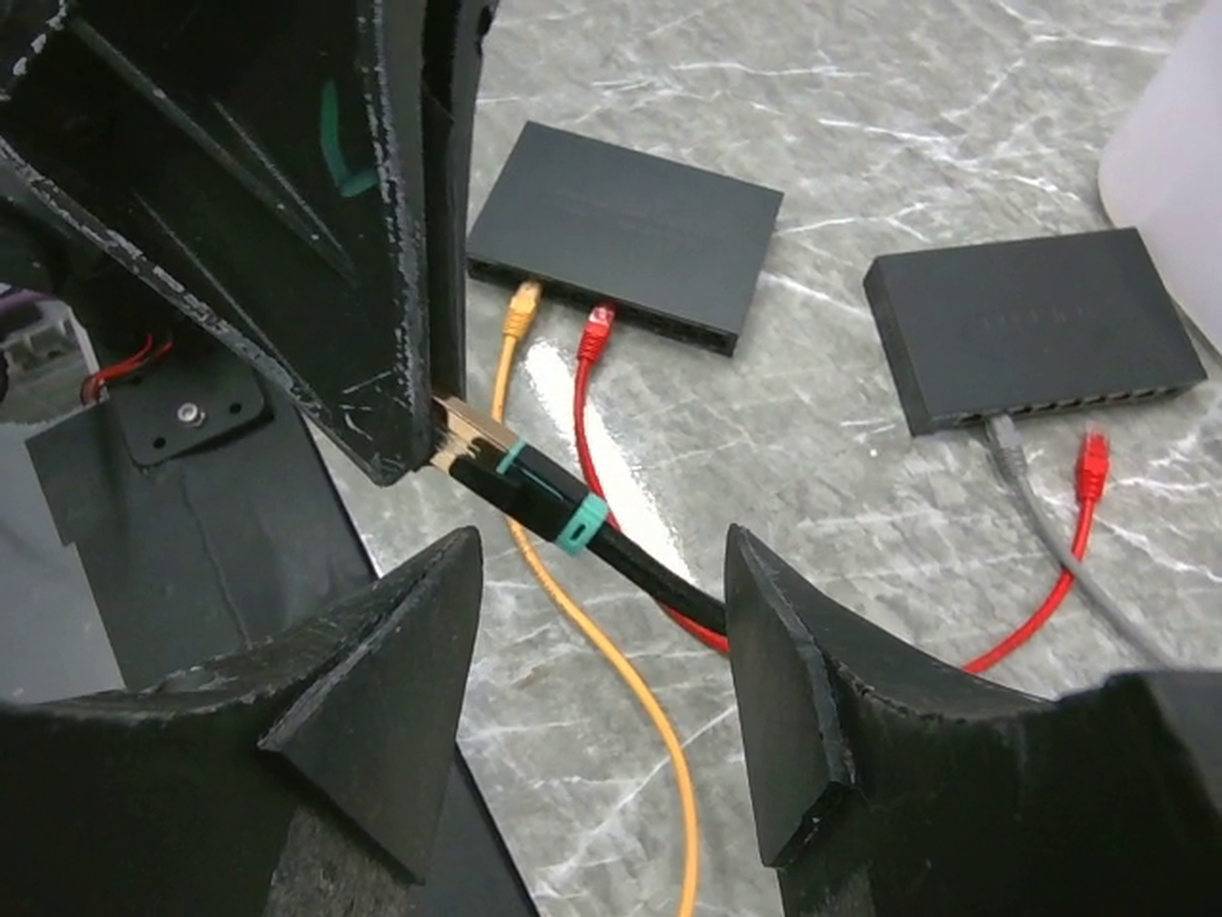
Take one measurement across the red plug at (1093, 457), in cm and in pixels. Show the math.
Real size ≈ 3.7 cm
Endpoints: (1093, 432), (1093, 501)
Size in the image = 501 - 432 = 69 px
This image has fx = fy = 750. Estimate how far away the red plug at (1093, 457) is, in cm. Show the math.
Depth = focal length · real size / size in the image = 750 · 3.7 / 69 = 40.2 cm
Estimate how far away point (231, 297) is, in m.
0.127
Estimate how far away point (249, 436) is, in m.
0.388
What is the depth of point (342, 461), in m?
0.389
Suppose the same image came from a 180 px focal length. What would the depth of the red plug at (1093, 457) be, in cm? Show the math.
Depth = focal length · real size / size in the image = 180 · 3.7 / 69 = 9.7 cm
